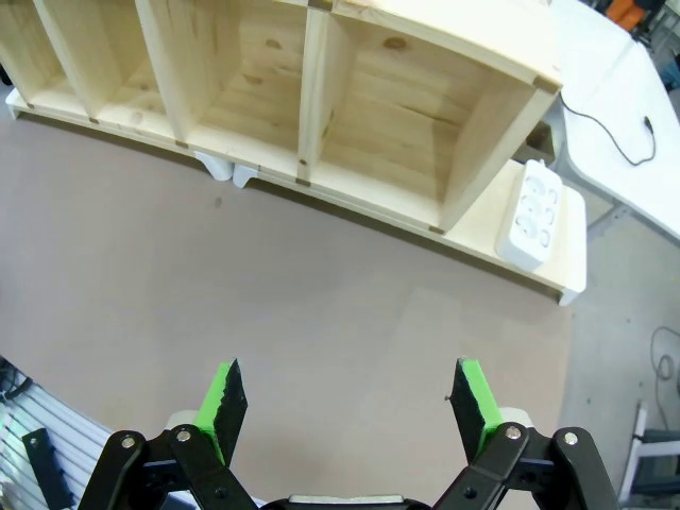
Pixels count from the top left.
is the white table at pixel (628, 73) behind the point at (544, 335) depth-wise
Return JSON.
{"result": true}
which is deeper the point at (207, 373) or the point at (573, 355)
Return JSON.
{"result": "point at (573, 355)"}
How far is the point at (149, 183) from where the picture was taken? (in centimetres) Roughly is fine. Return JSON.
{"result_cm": 54}
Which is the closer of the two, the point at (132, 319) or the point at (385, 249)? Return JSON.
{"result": "point at (132, 319)"}
